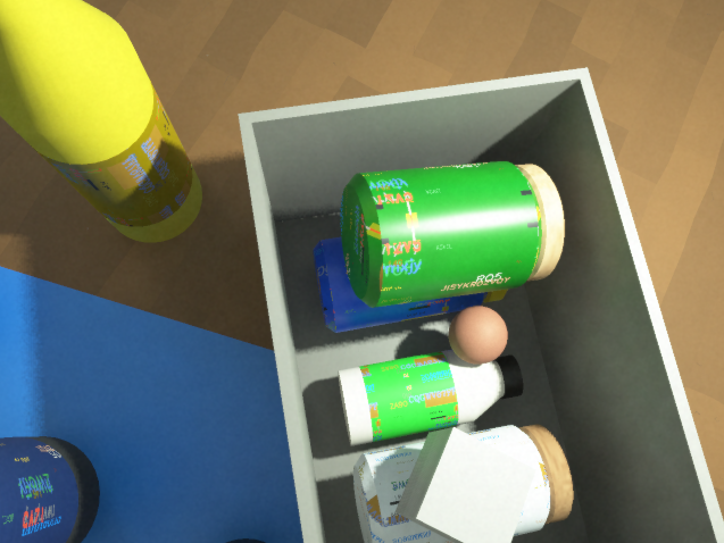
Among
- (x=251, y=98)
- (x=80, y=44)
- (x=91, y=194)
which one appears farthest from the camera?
(x=251, y=98)

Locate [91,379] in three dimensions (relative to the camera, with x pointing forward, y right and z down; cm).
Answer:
(46.2, -19.9, 8.0)

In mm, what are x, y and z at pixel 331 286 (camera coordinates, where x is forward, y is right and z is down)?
(419, -20, 10)

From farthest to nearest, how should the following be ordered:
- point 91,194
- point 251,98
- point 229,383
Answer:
1. point 251,98
2. point 229,383
3. point 91,194

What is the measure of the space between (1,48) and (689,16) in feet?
1.865

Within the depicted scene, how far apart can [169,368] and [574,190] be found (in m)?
0.312

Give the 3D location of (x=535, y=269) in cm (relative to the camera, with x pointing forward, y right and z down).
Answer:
(37.6, 10.5, -0.1)

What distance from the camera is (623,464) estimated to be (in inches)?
14.94

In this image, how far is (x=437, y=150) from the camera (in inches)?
16.43

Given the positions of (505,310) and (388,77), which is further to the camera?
(388,77)

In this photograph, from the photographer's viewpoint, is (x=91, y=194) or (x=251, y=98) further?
(x=251, y=98)

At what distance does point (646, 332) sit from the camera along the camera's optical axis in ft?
1.080

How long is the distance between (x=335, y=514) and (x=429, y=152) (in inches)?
10.35

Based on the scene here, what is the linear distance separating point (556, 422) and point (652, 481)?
126 mm

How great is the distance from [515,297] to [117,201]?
0.986ft

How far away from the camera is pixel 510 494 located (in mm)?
317

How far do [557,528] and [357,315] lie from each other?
0.710 ft

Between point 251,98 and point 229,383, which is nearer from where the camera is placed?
point 229,383

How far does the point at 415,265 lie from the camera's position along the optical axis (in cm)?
34.2

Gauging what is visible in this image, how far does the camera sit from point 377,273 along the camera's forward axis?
34.0 centimetres

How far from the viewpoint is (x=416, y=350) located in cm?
47.9

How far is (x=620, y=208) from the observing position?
1.104 feet

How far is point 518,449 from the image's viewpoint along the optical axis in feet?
1.241
